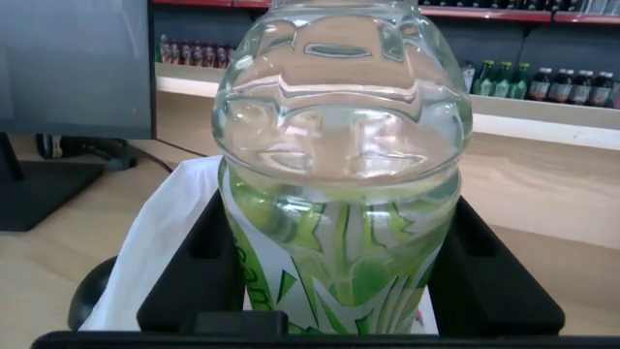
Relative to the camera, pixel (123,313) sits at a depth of 19.9 cm.
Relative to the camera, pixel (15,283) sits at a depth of 31.7 cm.
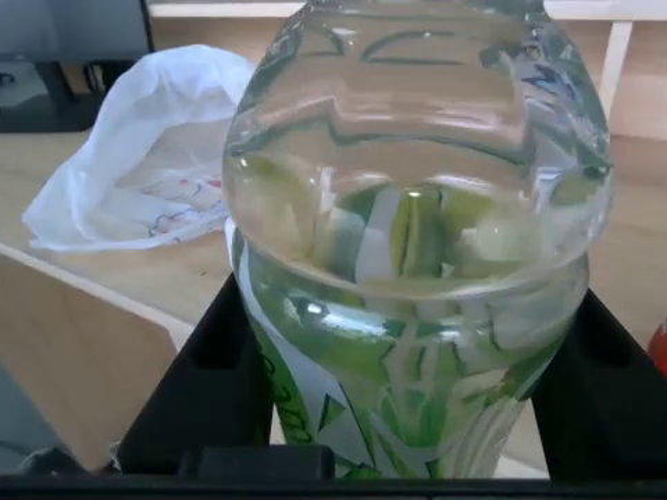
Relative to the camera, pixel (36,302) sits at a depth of 110.9 cm.
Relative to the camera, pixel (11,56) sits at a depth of 87.3 cm.
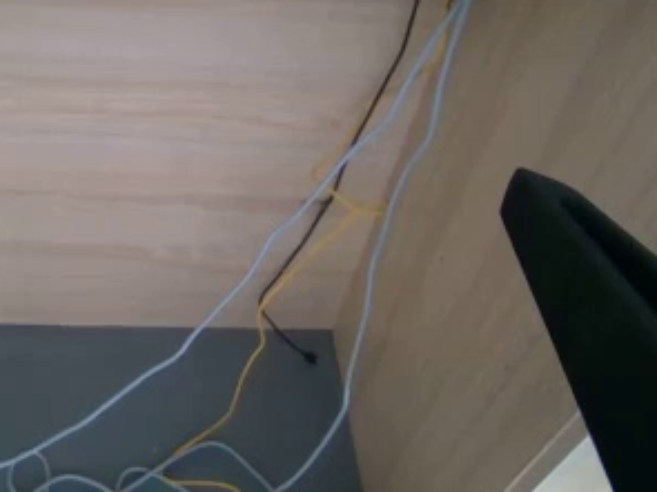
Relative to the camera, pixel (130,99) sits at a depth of 93.0 cm.
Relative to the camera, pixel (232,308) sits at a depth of 127.4 cm.
